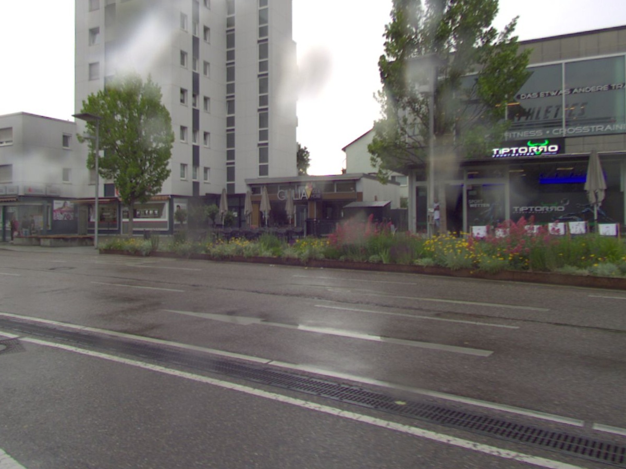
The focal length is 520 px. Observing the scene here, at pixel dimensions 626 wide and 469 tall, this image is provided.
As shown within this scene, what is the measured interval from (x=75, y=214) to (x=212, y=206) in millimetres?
14692

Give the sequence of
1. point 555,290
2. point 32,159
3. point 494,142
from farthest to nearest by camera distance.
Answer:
point 32,159
point 494,142
point 555,290

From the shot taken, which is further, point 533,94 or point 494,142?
point 533,94

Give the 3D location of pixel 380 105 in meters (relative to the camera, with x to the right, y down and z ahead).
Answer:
(2.52, -4.83, 20.27)

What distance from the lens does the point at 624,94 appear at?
20406 millimetres

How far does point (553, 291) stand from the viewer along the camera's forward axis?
9.73 m

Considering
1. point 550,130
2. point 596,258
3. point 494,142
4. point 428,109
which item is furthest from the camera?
point 550,130

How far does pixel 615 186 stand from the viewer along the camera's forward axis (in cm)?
2078

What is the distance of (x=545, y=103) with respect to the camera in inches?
838

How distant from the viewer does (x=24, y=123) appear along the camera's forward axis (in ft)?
118

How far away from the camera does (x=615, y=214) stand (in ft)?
68.1

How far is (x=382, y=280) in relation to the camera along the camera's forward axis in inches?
445

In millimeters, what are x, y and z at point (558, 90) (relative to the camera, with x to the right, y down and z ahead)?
(9283, -5387, 21049)

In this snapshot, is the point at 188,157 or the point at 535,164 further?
the point at 188,157

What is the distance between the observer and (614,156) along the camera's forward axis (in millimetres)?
20640

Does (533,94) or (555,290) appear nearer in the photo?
(555,290)

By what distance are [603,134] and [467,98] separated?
5.04 m

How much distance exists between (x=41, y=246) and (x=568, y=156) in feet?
79.7

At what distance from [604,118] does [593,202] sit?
16.0 ft

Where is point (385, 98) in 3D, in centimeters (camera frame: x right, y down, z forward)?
(269, -497, 1981)

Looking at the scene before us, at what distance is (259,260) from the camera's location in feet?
51.3

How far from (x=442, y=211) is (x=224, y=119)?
90.8 ft

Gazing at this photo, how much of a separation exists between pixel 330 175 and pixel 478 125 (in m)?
16.7
